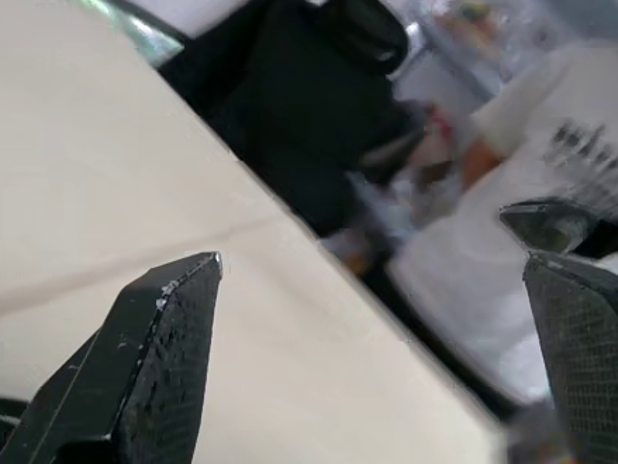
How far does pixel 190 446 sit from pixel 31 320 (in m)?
0.23

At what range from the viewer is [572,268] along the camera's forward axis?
0.297 feet

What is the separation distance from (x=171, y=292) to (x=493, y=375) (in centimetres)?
95.1

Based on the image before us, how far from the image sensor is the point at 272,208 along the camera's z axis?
29.32 inches

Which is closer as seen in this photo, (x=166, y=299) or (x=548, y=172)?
(x=166, y=299)

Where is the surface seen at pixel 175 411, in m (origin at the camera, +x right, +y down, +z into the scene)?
(-0.018, 0.025, 0.076)

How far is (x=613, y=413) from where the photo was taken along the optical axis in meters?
0.07

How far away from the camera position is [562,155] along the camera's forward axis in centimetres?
87.9

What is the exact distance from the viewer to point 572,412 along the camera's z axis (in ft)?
0.28

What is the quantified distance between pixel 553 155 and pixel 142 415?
93.1 centimetres

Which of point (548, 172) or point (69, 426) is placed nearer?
point (69, 426)

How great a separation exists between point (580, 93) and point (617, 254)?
741 mm

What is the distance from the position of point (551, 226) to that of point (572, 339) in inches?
6.80

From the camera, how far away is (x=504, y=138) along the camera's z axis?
3.149 feet

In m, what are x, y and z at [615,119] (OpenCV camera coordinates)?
(0.478, -0.176, 0.848)

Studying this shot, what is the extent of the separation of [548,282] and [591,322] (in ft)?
0.06

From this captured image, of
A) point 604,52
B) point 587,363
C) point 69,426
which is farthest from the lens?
point 604,52

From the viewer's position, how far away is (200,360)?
9.3 cm

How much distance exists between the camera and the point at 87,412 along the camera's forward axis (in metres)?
0.06

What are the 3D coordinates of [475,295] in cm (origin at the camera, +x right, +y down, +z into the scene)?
(28.1, 10.8, 93.3)

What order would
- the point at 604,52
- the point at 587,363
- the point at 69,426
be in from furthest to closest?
1. the point at 604,52
2. the point at 587,363
3. the point at 69,426

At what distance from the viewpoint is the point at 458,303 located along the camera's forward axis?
0.95 metres
